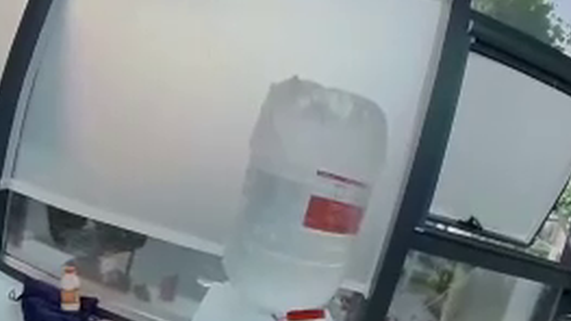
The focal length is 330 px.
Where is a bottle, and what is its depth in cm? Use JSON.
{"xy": [305, 181], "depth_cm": 54.5}
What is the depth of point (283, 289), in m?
0.569
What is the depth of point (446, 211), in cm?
129.7
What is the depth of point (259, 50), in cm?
116.0
